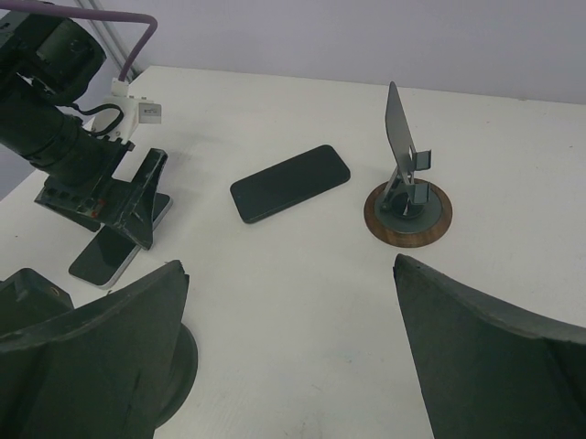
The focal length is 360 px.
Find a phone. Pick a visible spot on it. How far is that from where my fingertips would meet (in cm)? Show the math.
Where the fingertips would meet: at (290, 266), depth ~ 14.9 cm
Phone: at (287, 183), depth ~ 45.2 cm
Forward = object depth - fingertip depth = 45.2 - 14.9 = 30.3 cm
Right of the fingertips ~ -0.6 cm
Down from the fingertips ~ -6.9 cm
Total distance = sqrt(forward**2 + right**2 + down**2) = sqrt(30.3**2 + (-0.6)**2 + (-6.9)**2) = 31.1 cm
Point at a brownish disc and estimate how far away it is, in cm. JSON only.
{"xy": [399, 240], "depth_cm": 37.3}
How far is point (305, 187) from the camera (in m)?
0.44
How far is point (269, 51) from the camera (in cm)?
59.2
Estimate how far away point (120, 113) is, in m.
0.39
